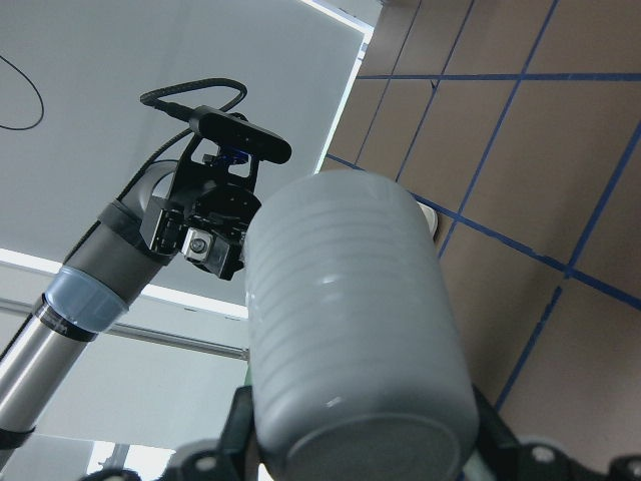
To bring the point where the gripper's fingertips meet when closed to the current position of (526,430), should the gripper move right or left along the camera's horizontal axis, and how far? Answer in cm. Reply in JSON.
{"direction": "right", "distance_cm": 23.0}

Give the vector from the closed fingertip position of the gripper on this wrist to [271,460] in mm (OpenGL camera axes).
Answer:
(-25, 1, 41)

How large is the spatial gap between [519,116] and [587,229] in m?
0.237

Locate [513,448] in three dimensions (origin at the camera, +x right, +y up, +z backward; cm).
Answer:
(4.6, -5.1, -11.3)

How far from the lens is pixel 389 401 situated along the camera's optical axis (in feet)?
0.355

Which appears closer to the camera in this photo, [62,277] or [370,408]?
[370,408]

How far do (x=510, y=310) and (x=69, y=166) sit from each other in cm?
196.8

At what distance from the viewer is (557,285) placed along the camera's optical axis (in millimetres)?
568

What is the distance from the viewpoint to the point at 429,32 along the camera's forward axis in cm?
104.6

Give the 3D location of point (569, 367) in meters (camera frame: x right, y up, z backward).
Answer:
(0.278, -0.143, -0.524)

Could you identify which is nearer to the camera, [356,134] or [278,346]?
[278,346]

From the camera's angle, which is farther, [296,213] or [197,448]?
[296,213]

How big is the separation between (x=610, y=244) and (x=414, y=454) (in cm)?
50.5

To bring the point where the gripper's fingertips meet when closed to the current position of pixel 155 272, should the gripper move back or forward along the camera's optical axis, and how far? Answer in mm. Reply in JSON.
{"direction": "forward", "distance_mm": 325}

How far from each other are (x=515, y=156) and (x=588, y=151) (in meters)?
0.123

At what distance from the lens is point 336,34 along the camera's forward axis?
82.21 inches

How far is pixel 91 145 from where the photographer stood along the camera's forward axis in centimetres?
199.5

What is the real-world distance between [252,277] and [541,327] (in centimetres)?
52.0

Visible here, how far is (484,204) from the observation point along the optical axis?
727mm

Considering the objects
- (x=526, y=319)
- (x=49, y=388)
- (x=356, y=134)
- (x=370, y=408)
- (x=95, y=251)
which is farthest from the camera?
(x=356, y=134)

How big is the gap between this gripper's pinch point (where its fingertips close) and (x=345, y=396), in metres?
0.056

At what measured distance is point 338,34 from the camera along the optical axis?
2.091 metres

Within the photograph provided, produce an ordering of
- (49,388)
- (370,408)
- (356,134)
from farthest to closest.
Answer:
(356,134)
(49,388)
(370,408)

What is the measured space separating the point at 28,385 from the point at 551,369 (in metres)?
0.578

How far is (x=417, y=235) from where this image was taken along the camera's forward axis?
0.488ft

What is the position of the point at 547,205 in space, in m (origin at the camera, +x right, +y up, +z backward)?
(0.298, 0.046, -0.616)

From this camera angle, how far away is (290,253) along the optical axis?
14.1cm
